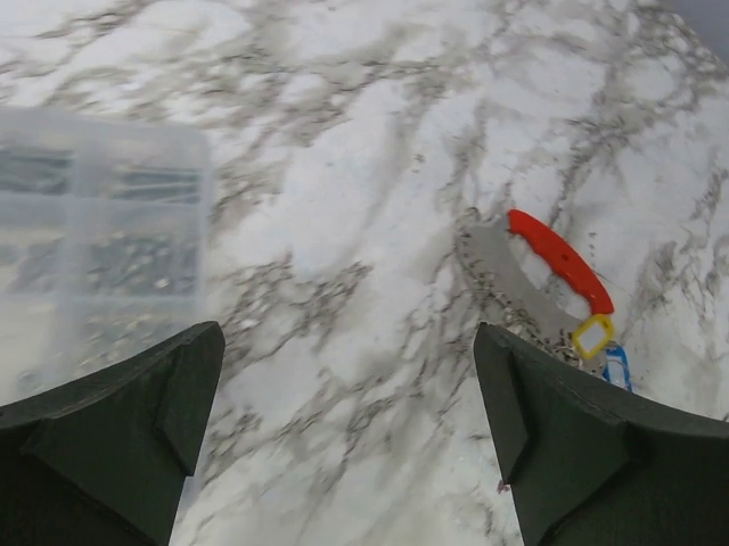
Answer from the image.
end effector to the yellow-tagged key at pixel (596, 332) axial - 11.1 centimeters
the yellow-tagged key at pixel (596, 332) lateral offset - Right by 18.7 centimeters
